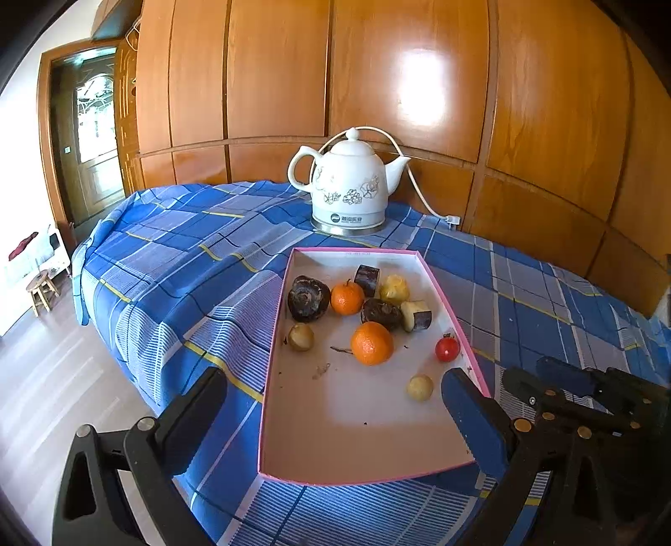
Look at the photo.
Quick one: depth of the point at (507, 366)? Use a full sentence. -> From the look of it, the point at (507, 366) is 9.7 inches from the camera.
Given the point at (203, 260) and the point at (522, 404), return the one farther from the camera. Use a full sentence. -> Comparing how far the point at (203, 260) and the point at (522, 404) are from the camera, the farther is the point at (203, 260).
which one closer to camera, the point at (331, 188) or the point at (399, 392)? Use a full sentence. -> Of the point at (331, 188) and the point at (399, 392), the shallower in depth is the point at (399, 392).
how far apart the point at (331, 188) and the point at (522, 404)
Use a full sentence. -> The distance separating the point at (331, 188) and the point at (522, 404) is roughly 17.1 inches.
